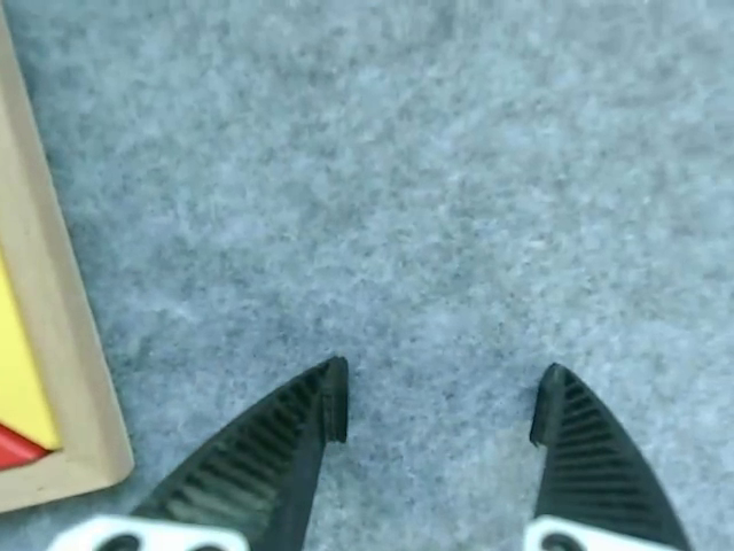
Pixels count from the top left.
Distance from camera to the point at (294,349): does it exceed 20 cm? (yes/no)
no
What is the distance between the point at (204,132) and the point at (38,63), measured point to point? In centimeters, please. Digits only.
3.9
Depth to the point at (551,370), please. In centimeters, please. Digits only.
11.4
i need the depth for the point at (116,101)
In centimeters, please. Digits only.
11.3
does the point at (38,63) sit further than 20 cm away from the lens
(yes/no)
no
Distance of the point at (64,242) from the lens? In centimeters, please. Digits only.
11.1
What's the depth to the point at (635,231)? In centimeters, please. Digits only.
11.5
